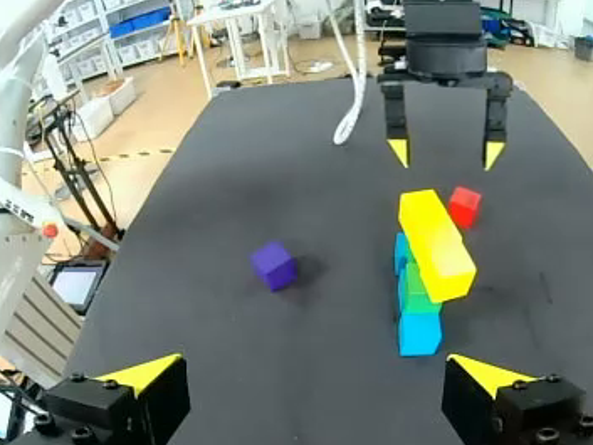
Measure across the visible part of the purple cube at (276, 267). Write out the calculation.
Actual size: about 4.4 cm
Edges: (260, 248), (290, 282)
Apparent size = sqrt((290 - 260)^2 + (282 - 248)^2) = 45 px
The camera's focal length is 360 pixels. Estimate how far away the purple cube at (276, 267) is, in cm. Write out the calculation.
Depth = focal length * actual size / apparent size = 360 * 4.4 / 45 = 35.2 cm
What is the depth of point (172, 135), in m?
2.183
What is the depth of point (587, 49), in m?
3.090
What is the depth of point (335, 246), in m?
0.379
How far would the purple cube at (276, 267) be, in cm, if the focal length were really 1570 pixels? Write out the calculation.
Depth = focal length * actual size / apparent size = 1570 * 4.4 / 45 = 153.5 cm
